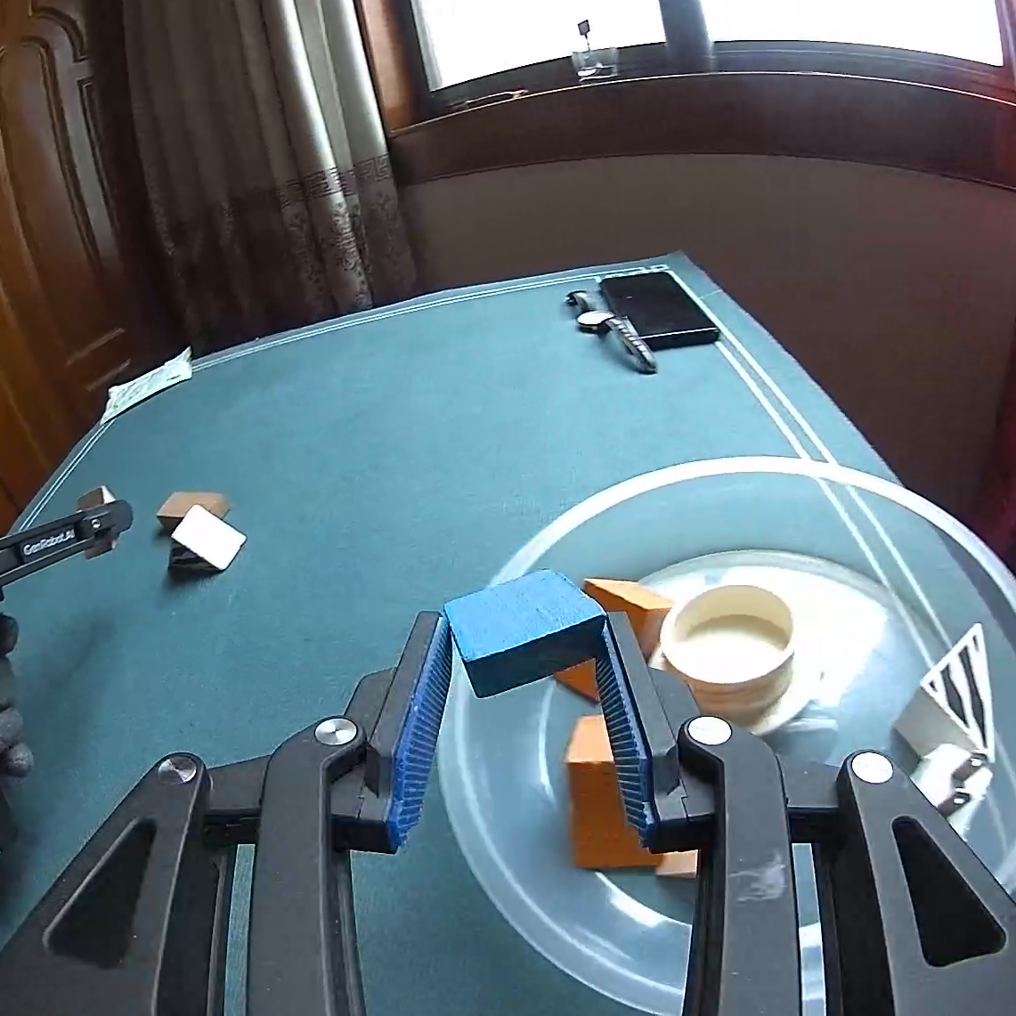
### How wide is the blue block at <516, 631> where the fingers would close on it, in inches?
Looks like 1.3 inches.

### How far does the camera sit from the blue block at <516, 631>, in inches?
Roughly 4.5 inches.

